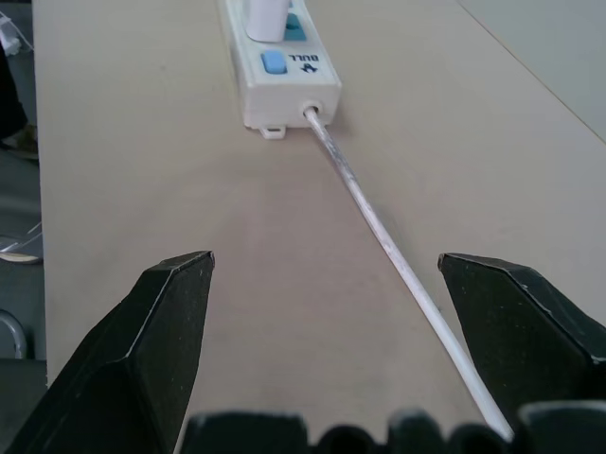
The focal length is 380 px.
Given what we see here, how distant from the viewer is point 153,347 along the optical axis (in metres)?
0.063

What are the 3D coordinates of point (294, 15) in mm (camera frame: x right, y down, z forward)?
(-2, -148, 260)

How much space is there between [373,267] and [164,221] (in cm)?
11.9

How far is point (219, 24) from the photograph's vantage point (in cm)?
32.0

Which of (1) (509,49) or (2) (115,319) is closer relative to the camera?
(2) (115,319)

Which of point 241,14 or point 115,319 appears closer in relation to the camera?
point 115,319

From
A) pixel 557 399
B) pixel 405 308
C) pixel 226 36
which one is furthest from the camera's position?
pixel 226 36

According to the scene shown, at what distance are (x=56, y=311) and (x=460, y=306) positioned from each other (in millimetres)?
166

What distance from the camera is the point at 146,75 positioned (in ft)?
0.873

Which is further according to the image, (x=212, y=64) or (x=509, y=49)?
(x=509, y=49)

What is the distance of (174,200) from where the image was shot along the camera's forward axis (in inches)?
8.35

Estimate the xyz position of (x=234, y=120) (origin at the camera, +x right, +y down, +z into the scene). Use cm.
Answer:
(-4.4, -7.4, 26.0)

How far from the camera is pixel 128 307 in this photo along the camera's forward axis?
6.6cm

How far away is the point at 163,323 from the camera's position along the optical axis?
0.067 metres

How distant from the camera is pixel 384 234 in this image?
21.3cm

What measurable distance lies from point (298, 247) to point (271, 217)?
2.5 cm

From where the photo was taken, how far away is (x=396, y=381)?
17.5 centimetres

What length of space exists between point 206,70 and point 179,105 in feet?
0.153

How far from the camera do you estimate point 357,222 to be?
0.753 feet

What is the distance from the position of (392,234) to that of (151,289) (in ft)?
0.598

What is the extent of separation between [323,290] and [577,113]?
352 millimetres

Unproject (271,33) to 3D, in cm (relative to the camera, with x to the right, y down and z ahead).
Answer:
(-1.7, -12.1, 23.3)

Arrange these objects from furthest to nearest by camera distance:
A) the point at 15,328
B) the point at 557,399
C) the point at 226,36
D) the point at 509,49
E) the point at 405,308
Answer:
1. the point at 15,328
2. the point at 509,49
3. the point at 226,36
4. the point at 405,308
5. the point at 557,399
